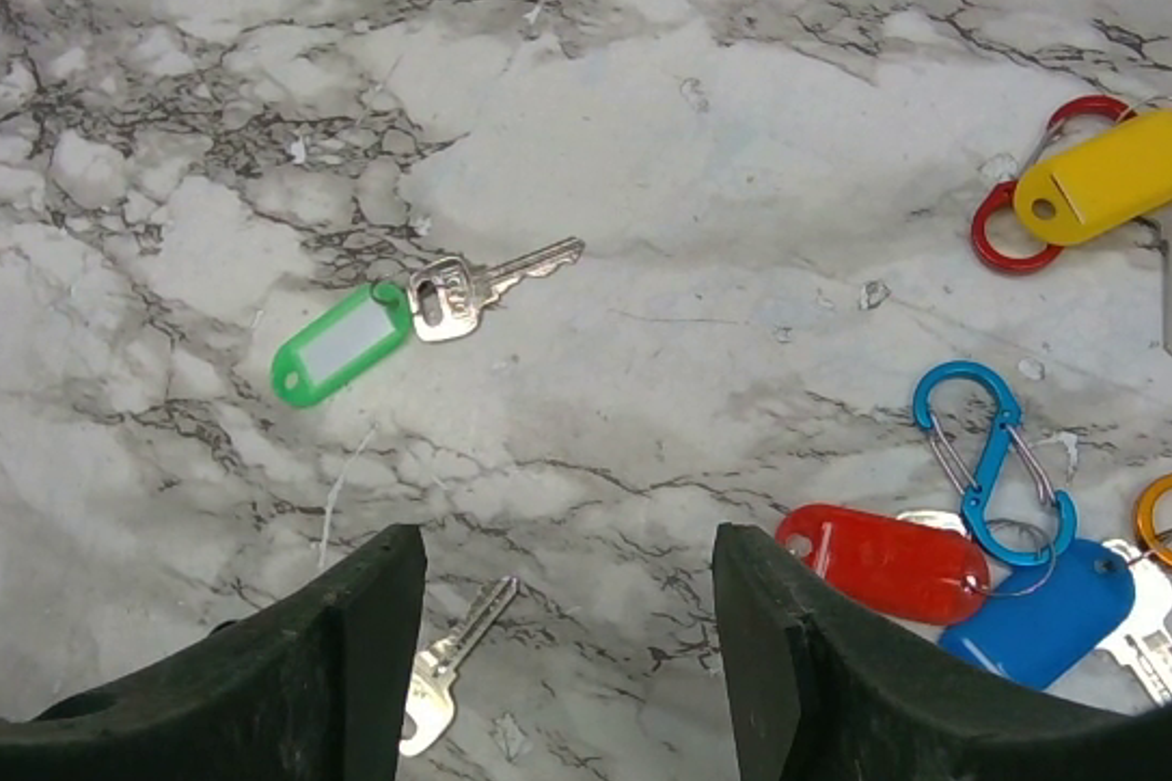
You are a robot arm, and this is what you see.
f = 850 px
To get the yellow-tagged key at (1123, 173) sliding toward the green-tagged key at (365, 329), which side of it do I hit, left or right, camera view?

Right.

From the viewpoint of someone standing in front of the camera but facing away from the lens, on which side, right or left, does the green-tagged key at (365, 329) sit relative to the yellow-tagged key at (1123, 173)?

Left.

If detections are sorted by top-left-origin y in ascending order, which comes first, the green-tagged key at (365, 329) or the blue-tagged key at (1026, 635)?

The green-tagged key.

